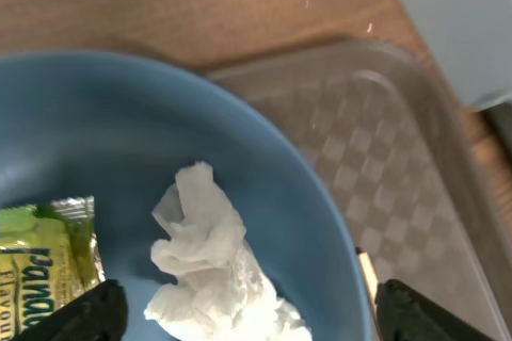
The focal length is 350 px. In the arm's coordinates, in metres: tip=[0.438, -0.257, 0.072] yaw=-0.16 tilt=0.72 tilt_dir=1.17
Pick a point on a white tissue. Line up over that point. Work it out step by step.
White tissue: pixel (239, 328)
Where the gripper would land: (225, 288)
Error right in the picture ~ 0.007 m
Error up in the picture ~ -0.016 m
Picture right, in the arm's axes = (cos(yaw), sin(yaw)) = (cos(-0.16), sin(-0.16)) = (0.987, -0.159)
Picture up, in the arm's axes = (-sin(yaw), cos(yaw)) = (0.159, 0.987)
Move = error right * picture right + error up * picture up = 0.007 * (0.987, -0.159) + (-0.016) * (0.159, 0.987) = (0.004, -0.017) m
Target = tip + move = (0.438, -0.257) + (0.004, -0.017) = (0.442, -0.274) m
Length of the move = sqrt(0.004**2 + (-0.017)**2) = 0.017 m
Lined up already (within 0.02 m)? 0.017 < 0.02, so yes
